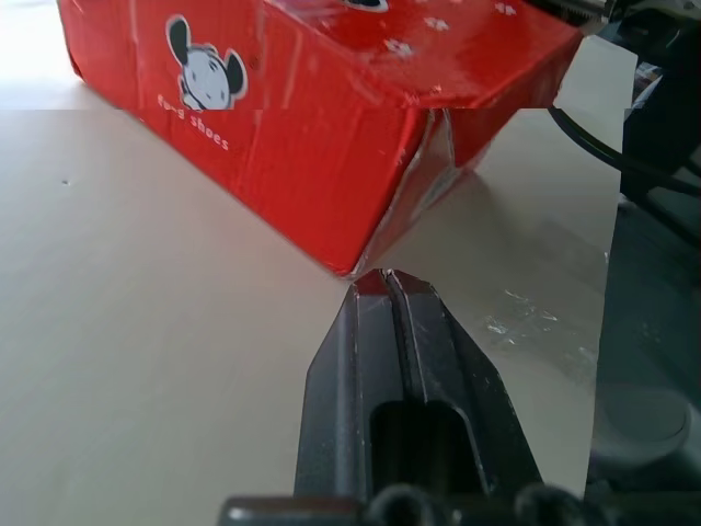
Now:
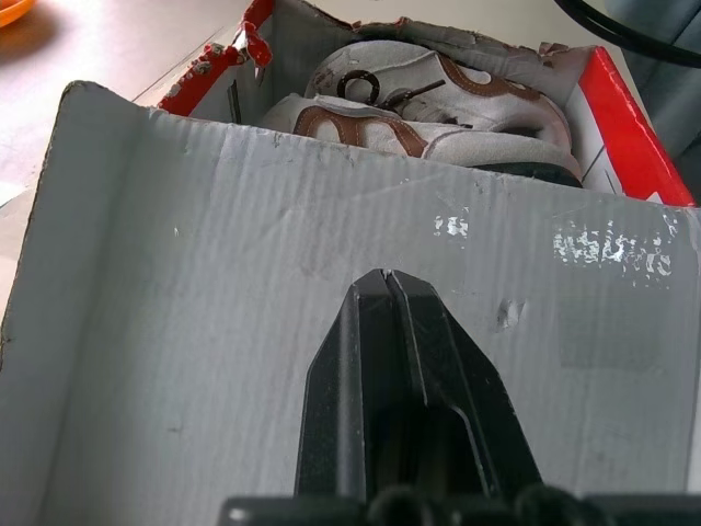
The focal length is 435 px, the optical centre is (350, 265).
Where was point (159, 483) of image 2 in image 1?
out of view
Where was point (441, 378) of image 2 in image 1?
on the gripper
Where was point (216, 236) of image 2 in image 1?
out of view
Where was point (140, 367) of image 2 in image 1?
out of view
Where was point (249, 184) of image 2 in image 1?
out of view
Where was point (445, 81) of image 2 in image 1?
out of view
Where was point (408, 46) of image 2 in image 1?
out of view
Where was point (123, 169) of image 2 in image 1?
out of view
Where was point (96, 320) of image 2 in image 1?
out of view
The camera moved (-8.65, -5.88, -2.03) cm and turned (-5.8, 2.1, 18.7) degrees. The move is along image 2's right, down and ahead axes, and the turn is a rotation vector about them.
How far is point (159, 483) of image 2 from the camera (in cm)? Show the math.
In image 1: out of view, so can't triangulate
Estimated depth: about 11.0 cm
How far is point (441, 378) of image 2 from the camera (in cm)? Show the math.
In image 1: it moves with the camera, so can't triangulate
Estimated depth: about 6.2 cm
